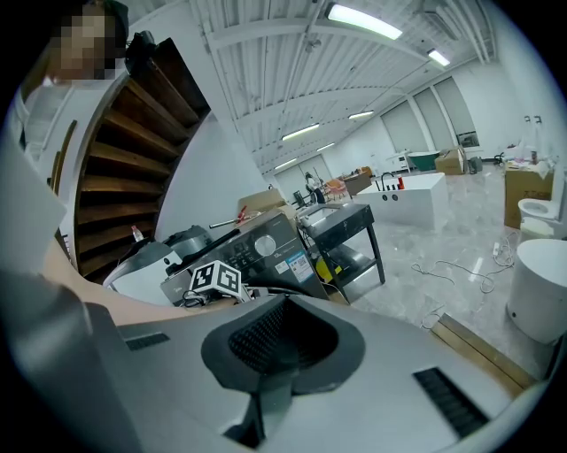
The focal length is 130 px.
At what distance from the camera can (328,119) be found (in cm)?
390.1

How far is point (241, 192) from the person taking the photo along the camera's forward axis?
194.6 cm

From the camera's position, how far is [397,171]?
15.090 feet

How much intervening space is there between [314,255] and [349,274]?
0.55 m

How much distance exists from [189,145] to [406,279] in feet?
10.50

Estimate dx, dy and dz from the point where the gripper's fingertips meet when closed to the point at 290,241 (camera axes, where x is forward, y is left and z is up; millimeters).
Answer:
(346, -23, 7)

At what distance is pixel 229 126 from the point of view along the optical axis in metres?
1.83

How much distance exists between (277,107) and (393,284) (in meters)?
3.59

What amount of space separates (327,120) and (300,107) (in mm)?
2094

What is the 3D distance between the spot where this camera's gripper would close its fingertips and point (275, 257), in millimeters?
345

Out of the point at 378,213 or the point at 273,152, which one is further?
the point at 273,152

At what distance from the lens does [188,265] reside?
16.79 inches

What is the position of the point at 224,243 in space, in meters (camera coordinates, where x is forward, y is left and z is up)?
(0.433, 0.209, -0.056)

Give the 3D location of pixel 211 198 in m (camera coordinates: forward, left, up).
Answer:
(1.777, 1.080, 0.422)

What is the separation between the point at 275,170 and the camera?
544.3 cm

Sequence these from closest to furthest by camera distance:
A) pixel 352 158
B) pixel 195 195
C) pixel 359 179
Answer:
1. pixel 195 195
2. pixel 359 179
3. pixel 352 158

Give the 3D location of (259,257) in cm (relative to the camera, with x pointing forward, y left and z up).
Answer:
(43.7, 8.9, -9.9)

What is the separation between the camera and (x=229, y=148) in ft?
5.77

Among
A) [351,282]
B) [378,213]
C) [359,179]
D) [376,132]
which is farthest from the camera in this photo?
[376,132]

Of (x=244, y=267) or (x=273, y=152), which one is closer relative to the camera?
(x=244, y=267)

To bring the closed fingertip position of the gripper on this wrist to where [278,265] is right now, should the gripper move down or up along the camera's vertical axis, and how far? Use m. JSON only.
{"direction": "down", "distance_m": 0.080}

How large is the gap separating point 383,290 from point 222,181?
2438mm

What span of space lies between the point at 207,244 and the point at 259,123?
2.92 meters

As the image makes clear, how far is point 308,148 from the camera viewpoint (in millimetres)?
5471

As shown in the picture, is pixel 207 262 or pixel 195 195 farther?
pixel 195 195

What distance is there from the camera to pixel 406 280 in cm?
103.9

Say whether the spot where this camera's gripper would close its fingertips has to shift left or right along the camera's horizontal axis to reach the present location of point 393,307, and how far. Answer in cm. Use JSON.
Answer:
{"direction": "right", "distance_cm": 98.3}
